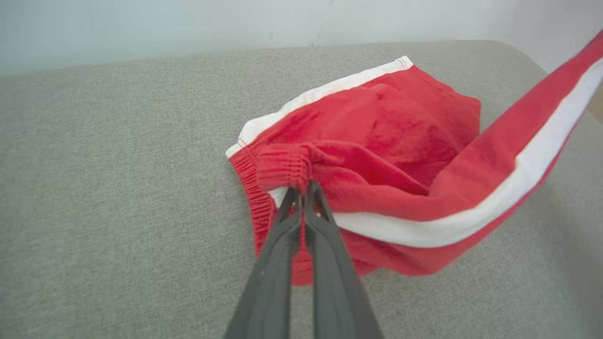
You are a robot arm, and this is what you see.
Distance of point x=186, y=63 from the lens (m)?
That's 0.266 m.
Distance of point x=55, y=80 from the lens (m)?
That's 0.226 m.
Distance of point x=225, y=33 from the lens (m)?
That's 0.410 m.
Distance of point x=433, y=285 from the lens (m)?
That's 0.176 m.
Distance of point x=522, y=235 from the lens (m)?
That's 0.214 m.
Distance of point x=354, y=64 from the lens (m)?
That's 0.310 m.
